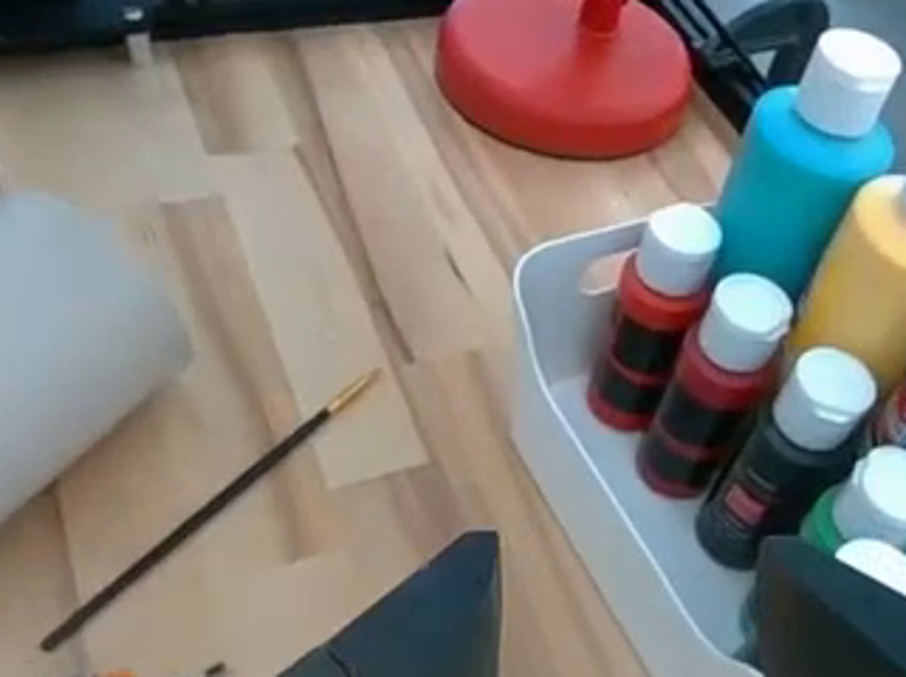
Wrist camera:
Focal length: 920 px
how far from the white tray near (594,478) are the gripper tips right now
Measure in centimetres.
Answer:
20.2 cm
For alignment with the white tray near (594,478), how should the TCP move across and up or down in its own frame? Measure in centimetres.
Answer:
0.2 cm to the right, 6.2 cm down
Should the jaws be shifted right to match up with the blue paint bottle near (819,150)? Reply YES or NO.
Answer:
YES
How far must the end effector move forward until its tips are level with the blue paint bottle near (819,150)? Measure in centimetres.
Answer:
21.3 cm
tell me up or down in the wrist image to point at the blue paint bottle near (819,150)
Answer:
up
